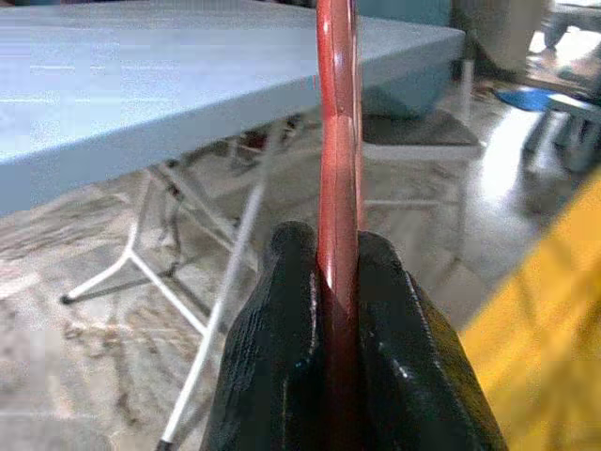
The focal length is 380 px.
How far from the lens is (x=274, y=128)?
716mm

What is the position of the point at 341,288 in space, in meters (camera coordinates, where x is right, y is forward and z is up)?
(0.008, 0.074, -0.012)

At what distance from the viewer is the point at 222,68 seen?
0.509 m

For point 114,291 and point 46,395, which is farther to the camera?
point 114,291

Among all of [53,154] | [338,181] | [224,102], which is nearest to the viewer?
[338,181]

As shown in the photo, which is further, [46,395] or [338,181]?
[46,395]

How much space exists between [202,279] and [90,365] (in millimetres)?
372

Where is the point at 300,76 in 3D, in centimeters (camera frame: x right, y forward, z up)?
(-0.2, 46.7, 18.3)

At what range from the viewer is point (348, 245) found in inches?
3.09

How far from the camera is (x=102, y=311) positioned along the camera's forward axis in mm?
1097

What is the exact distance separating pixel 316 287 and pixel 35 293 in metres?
1.371

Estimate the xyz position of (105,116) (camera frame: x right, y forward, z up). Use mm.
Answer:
(-191, 370, 107)

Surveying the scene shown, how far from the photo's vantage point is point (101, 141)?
1.064ft

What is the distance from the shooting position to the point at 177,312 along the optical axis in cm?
110.0

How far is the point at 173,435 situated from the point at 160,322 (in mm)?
324

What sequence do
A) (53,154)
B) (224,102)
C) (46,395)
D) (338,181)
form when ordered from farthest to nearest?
(46,395) > (224,102) > (53,154) > (338,181)

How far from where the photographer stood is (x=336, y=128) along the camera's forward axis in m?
0.097

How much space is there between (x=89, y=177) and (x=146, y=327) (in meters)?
0.839

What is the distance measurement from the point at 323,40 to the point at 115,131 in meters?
0.289

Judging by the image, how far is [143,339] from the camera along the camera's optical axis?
1024mm

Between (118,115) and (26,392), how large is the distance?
0.882m

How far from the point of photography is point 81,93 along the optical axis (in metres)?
0.427

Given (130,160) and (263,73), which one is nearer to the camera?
(130,160)
